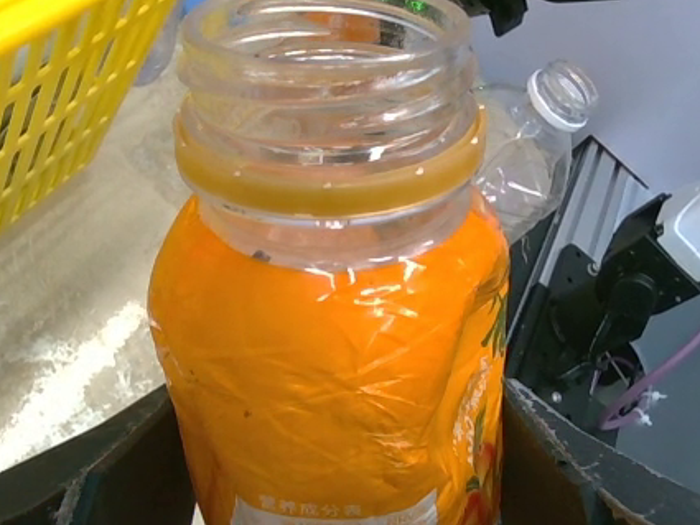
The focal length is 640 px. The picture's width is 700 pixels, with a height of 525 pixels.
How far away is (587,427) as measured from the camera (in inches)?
21.16

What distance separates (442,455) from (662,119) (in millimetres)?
737

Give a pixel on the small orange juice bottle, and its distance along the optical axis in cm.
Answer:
[325, 343], 8.0 cm

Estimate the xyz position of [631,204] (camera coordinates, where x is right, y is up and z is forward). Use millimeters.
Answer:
(336, 69, 749)

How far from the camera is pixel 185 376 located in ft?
0.295

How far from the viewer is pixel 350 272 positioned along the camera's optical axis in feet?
0.265

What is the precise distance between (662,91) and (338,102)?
736mm

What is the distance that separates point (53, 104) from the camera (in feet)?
1.013

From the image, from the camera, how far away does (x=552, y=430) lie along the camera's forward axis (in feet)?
0.347

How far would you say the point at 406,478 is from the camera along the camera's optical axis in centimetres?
8.9

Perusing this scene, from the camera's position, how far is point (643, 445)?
0.562 meters

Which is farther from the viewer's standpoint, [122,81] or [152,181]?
[152,181]

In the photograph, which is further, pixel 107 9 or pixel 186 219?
pixel 107 9

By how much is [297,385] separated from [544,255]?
0.590 metres

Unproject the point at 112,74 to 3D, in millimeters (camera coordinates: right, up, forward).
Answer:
(-123, 98, 343)

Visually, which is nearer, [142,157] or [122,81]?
[122,81]

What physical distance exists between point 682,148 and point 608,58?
140 millimetres

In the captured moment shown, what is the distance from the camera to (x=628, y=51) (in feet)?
2.253
